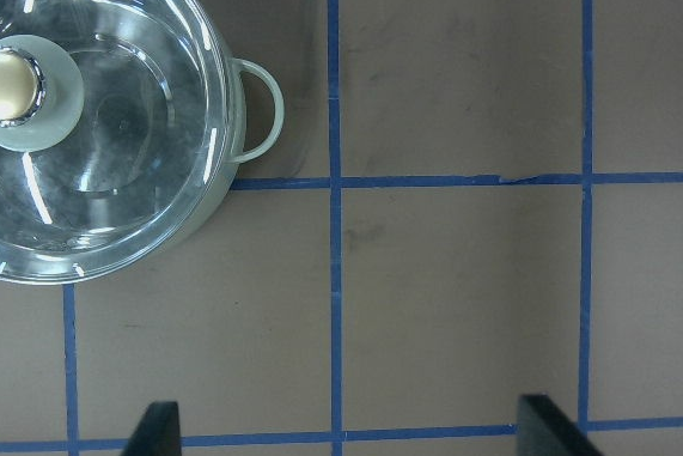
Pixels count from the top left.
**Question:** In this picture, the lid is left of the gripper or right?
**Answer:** left

